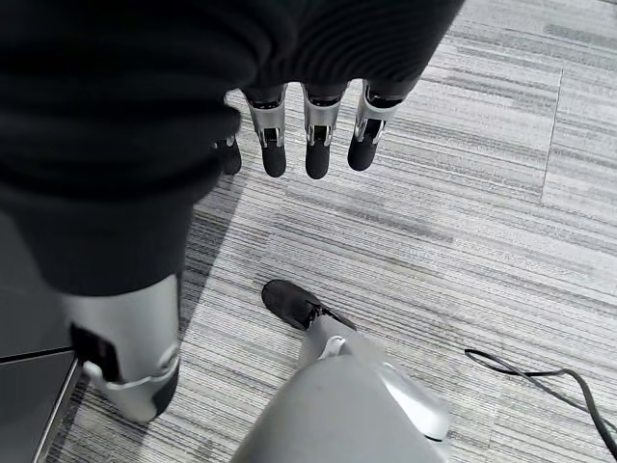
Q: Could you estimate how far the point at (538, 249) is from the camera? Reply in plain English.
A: The estimated depth of the point at (538, 249) from the camera is 558 millimetres.
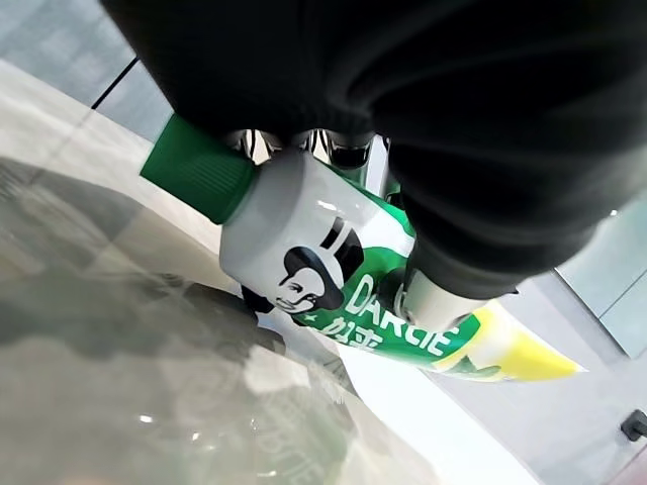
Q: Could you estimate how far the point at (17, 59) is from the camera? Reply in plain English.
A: The estimated depth of the point at (17, 59) from the camera is 426 millimetres.
